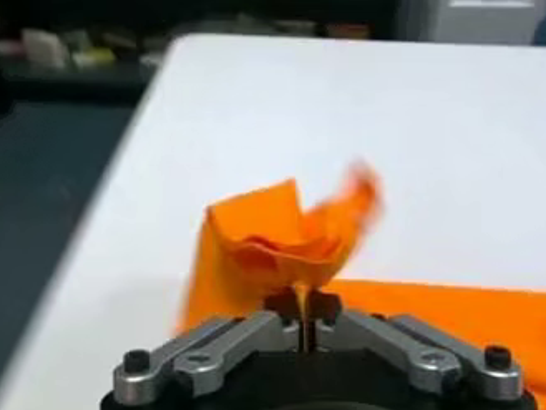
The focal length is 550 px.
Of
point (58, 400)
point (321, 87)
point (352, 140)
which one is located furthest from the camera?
point (321, 87)

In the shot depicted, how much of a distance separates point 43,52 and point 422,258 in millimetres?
1833

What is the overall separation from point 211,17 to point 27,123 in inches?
29.37

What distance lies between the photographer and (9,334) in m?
1.27

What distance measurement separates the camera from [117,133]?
1.84 m

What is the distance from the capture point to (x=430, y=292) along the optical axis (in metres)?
0.34

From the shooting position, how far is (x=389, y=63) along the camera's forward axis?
1.846ft

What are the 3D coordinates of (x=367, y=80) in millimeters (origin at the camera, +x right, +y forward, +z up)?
(94, 537, 124)

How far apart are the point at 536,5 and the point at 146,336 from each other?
5.224 ft

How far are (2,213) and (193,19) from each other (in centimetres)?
91.3

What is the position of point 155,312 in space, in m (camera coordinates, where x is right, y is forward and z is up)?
(-0.072, 0.336, -0.065)

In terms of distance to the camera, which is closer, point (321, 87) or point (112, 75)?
point (321, 87)

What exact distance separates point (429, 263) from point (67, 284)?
0.23 m

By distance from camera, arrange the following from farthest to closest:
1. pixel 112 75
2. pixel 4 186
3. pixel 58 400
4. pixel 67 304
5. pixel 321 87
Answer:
pixel 112 75 > pixel 4 186 > pixel 321 87 > pixel 67 304 > pixel 58 400

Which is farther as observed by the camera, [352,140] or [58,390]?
[352,140]

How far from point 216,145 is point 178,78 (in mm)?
121

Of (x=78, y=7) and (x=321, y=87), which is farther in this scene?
(x=78, y=7)

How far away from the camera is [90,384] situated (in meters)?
0.30

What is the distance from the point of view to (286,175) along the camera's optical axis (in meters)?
0.43

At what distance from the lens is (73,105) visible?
1981 millimetres

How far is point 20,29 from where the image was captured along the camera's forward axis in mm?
1949

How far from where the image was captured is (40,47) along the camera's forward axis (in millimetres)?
1850

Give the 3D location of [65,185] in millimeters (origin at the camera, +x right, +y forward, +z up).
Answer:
(-629, 1647, 62)
